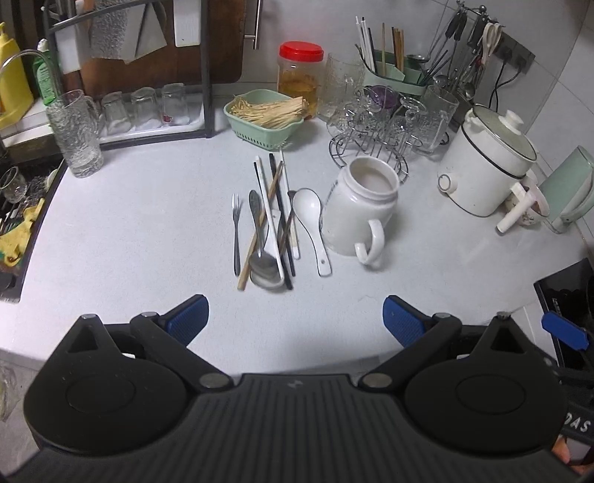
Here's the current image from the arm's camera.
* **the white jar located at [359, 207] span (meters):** 0.139
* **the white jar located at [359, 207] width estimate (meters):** 0.083
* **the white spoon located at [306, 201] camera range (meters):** 0.423
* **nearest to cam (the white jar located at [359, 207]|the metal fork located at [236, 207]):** white jar
